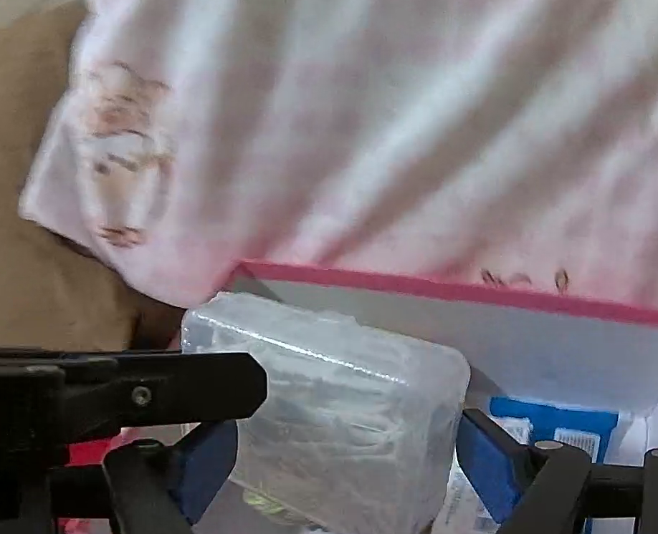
farther from camera: the point at 318,488 than the point at 441,255? Format: JSON

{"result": false}

Determine the additional camera distance of the point at 173,299 over the point at 485,201. Report lengths in cm. Format: JSON

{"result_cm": 9.9}

Report the depth value at the point at 257,109. Report lengths in cm. Format: JSON

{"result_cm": 31.6}

please estimate depth for the point at 344,84
Report lengths in cm. Format: JSON

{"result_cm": 30.1}

